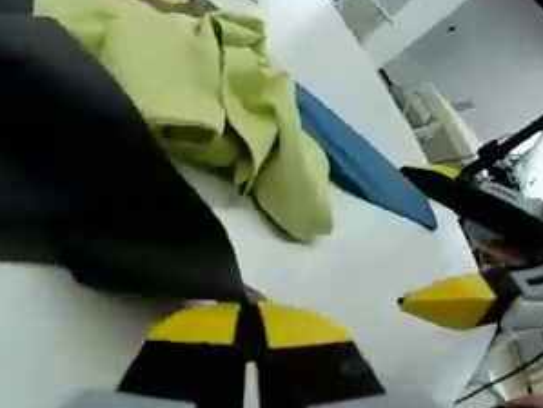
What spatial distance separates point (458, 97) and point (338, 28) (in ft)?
14.794

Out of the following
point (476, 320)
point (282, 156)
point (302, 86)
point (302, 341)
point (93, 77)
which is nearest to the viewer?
point (302, 341)

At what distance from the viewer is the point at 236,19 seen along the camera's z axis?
27.0 centimetres

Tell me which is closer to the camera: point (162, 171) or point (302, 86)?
point (162, 171)

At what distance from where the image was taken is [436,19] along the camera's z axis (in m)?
4.070

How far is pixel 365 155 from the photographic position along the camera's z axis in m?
0.480

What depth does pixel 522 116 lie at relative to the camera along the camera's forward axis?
4.022 m

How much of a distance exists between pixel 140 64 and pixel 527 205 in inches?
11.34

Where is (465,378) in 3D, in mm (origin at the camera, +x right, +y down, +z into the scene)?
(240, 224, 398)

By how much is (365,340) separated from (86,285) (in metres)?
0.216

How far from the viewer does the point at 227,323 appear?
10.6cm

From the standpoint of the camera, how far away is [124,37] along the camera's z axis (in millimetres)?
188

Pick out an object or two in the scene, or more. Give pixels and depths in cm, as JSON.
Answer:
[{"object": "garment", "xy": [66, 116], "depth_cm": 13.7}]

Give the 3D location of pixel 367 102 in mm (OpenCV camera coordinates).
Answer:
(168, -171, 629)

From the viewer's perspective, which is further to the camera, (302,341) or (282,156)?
(282,156)

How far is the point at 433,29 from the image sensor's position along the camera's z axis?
4729 mm

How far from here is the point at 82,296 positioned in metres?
0.147

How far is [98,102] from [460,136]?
219.3 centimetres
